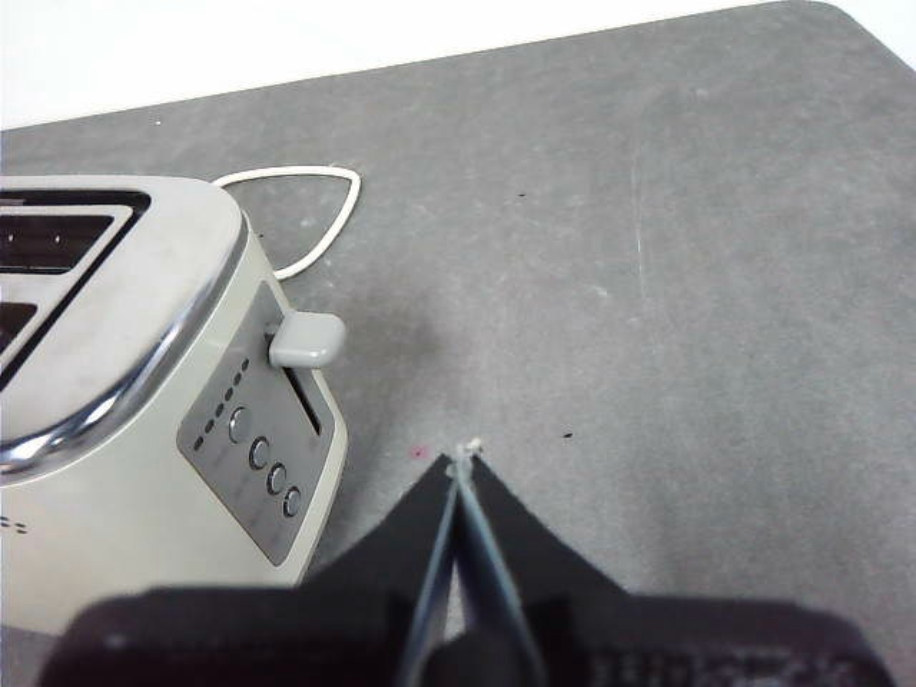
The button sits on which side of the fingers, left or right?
left

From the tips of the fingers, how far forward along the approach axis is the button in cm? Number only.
11.2

